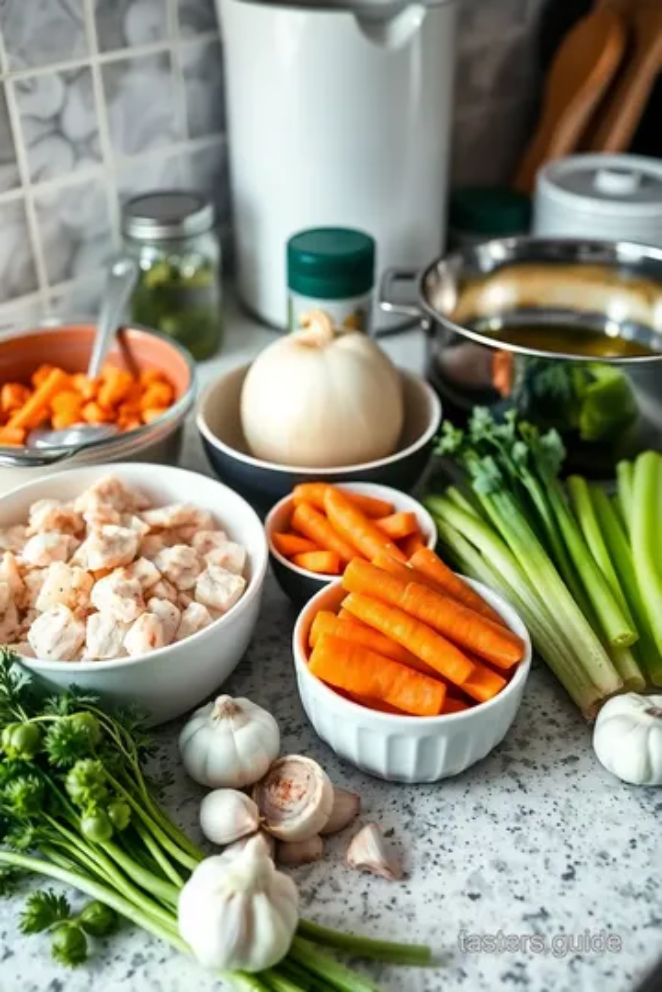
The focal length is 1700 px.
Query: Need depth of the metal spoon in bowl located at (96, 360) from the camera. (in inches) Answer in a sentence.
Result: From where the picture was taken, the metal spoon in bowl located at (96, 360) is about 41.5 inches away.
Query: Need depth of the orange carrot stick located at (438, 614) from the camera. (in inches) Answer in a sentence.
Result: From where the picture was taken, the orange carrot stick located at (438, 614) is about 33.6 inches away.
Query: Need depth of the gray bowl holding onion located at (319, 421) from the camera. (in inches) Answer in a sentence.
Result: From where the picture was taken, the gray bowl holding onion located at (319, 421) is about 38.3 inches away.
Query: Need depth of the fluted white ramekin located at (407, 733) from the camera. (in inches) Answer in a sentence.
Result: From where the picture was taken, the fluted white ramekin located at (407, 733) is about 32.1 inches away.
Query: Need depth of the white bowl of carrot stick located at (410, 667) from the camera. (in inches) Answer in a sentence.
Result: From where the picture was taken, the white bowl of carrot stick located at (410, 667) is about 33.0 inches away.
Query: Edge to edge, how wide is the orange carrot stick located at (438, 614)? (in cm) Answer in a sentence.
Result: Measured across, the orange carrot stick located at (438, 614) comes to 1.7 centimeters.
